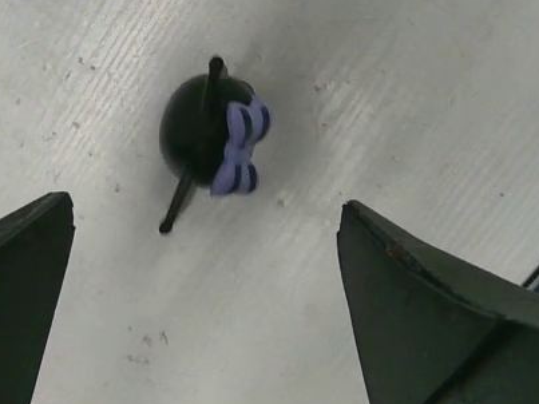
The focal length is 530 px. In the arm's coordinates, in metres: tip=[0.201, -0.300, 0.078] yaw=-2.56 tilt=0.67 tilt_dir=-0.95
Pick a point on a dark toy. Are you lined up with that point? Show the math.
Dark toy: pixel (216, 119)
Where the gripper would land if lowered straight down: (207, 190)
Error right in the image ~ 0.002 m
Error up in the image ~ 0.023 m
Image right, in the arm's axes = (cos(yaw), sin(yaw)) = (cos(-2.56), sin(-2.56)) = (-0.836, -0.549)
Image up, in the arm's axes = (-sin(yaw), cos(yaw)) = (0.549, -0.836)
Move = error right * image right + error up * image up = 0.002 * (-0.836, -0.549) + 0.023 * (0.549, -0.836) = (0.011, -0.020) m
Target = tip + move = (0.201, -0.300) + (0.011, -0.020) = (0.212, -0.320) m
Length of the move = sqrt(0.011**2 + (-0.020)**2) = 0.023 m
Lined up (within 0.02 m)? 0.023 >= 0.02, so no
